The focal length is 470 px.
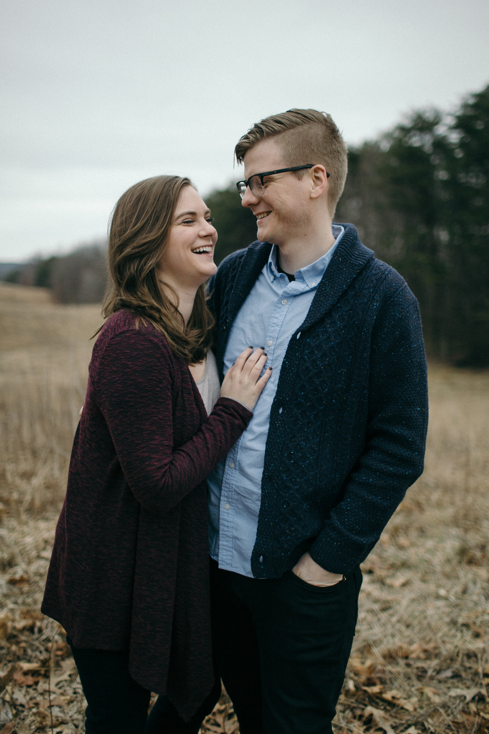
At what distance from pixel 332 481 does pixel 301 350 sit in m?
0.44

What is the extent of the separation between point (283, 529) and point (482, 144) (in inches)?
869

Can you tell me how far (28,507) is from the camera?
4.37 metres

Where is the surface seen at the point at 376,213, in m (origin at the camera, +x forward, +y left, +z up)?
(22.49, -6.29, 7.33)

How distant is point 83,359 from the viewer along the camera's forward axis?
1301 cm

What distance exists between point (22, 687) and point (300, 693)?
1.75 meters

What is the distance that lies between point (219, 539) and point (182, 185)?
4.15 ft

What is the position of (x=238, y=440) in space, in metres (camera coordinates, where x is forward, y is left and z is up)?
(1.63, 0.02, -0.25)

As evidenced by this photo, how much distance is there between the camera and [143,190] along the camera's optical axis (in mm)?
1653

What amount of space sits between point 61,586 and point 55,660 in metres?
1.48

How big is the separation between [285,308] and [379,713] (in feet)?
7.11

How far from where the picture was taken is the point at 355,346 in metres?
1.49

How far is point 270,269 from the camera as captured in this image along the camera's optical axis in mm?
1805

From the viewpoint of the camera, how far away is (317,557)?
1.45 m

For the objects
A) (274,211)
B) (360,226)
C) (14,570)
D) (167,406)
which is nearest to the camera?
(167,406)

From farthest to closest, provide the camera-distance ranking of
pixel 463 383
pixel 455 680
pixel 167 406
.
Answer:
pixel 463 383 → pixel 455 680 → pixel 167 406

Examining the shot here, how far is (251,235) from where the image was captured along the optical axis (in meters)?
15.6

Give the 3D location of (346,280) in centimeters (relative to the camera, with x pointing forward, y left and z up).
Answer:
(153, -33, 28)

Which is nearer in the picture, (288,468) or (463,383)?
(288,468)

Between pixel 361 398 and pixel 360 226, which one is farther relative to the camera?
pixel 360 226

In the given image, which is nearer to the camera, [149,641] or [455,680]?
[149,641]

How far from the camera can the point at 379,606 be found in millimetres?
3293

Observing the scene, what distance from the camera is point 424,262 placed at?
2020 centimetres
